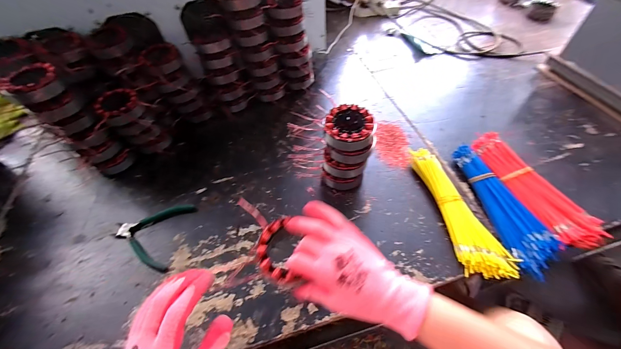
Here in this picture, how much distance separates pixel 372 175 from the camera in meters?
0.56

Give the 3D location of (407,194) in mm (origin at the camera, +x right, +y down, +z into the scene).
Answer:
(194, 41, 524)

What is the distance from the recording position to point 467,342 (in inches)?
9.51

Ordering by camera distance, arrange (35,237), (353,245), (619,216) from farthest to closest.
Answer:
(35,237) → (619,216) → (353,245)

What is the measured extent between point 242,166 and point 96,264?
323mm

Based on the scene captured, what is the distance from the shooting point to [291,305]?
1.349 feet

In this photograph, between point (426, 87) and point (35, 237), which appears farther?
point (426, 87)

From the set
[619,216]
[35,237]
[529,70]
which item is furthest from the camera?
[529,70]

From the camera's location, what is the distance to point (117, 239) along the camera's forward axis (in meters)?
0.52

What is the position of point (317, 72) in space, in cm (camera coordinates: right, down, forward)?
(2.1, -31.2, 80.6)

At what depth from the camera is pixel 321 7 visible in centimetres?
69.8

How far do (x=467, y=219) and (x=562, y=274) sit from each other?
727mm

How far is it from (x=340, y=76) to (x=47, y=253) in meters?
0.80

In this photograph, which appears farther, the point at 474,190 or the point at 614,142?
the point at 614,142

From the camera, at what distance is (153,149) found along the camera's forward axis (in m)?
0.62

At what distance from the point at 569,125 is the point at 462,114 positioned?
224 mm

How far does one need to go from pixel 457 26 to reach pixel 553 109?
469 millimetres

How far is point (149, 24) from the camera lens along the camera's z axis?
1.986 ft

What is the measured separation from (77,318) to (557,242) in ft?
2.58

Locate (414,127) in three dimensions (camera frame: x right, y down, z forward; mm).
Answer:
(250, -112, 632)

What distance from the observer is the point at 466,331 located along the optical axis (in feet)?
0.80

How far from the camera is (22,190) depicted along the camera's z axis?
0.64 metres

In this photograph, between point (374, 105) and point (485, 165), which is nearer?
point (485, 165)
